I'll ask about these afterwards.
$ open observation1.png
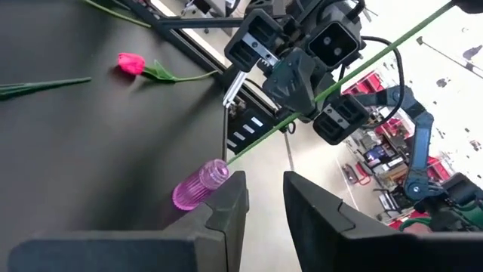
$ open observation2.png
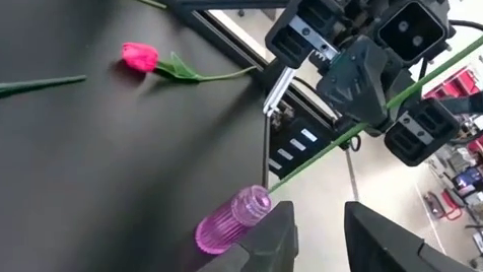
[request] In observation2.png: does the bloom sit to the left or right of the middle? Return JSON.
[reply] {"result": "left"}
